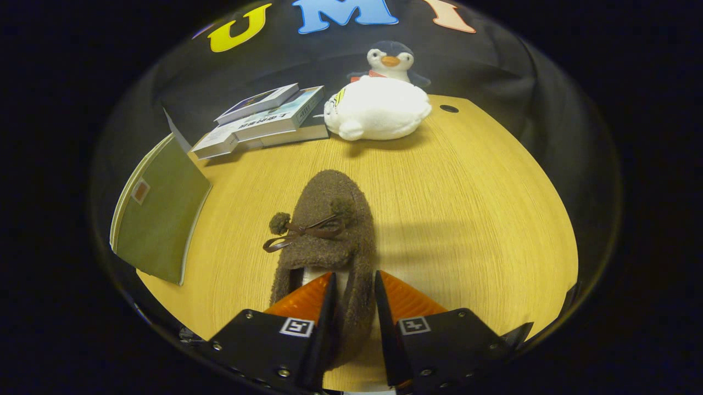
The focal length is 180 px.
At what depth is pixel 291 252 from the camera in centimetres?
14.2

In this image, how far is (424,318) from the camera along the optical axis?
6.4cm

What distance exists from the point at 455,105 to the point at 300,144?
1.567 feet

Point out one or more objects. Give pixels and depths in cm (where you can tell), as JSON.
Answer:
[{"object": "brown fleece shoe", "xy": [329, 236], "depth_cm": 14.9}, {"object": "wooden table", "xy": [467, 219], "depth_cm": 19.0}, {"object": "green notebook", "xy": [159, 219]}, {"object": "penguin toy", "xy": [391, 60]}, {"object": "white plush toy", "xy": [379, 112], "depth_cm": 23.6}]

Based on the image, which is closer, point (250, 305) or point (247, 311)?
point (247, 311)

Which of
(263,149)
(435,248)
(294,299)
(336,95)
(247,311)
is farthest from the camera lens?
(263,149)

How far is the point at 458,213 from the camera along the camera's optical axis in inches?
7.76

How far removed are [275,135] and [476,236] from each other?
0.404 meters

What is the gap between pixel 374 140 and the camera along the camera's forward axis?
12.12 inches

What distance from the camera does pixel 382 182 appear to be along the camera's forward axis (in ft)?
0.795

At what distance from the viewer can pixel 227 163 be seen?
350mm

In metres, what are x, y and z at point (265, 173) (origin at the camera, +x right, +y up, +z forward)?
(-0.169, 0.058, 0.295)

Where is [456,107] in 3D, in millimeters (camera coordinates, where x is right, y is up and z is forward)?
(299, 320, 396)

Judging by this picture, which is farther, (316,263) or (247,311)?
(316,263)

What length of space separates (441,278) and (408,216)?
0.303 feet

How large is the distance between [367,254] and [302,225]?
0.226 feet

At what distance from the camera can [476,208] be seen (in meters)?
0.197

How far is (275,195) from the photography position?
0.254 m
